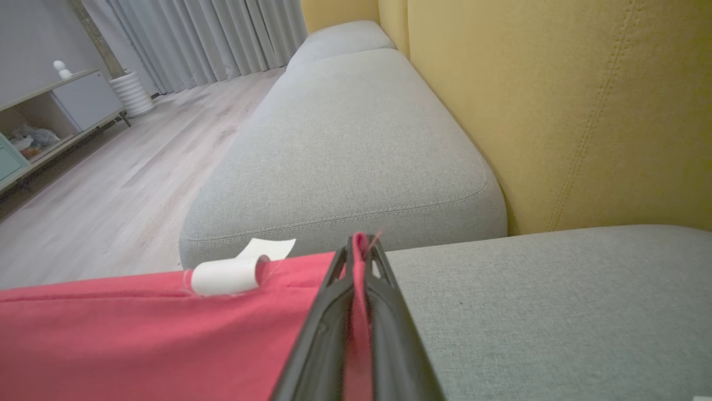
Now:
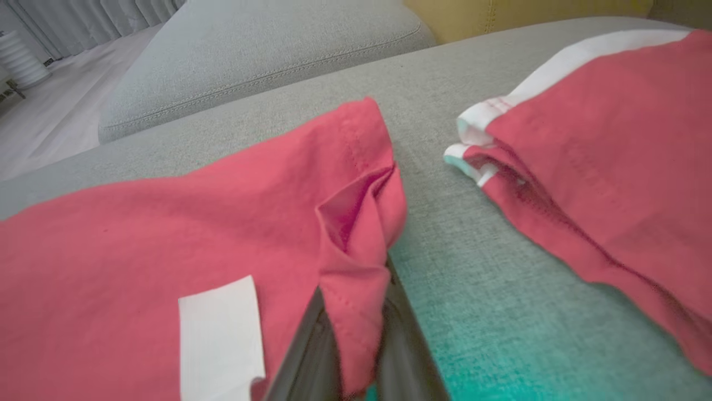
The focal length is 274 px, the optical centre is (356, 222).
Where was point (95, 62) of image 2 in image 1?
[192, 103]
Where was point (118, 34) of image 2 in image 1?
[215, 79]
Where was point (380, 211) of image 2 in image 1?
out of view
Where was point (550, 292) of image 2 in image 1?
out of view
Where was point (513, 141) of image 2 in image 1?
out of view
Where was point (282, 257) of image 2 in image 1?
out of view
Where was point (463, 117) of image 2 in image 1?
out of view
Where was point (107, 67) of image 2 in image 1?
[201, 110]
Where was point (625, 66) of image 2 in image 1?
out of view
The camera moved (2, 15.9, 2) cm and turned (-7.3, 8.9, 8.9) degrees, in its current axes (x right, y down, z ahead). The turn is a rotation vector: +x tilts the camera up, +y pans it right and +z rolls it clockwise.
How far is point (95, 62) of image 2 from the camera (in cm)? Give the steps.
Same point in image 1: (192, 103)
Lens distortion: too large to triangulate
Depth ≈ 210.1 cm
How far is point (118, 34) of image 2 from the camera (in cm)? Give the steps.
Same point in image 1: (215, 79)
Lens distortion: too large to triangulate
Depth ≈ 258.6 cm
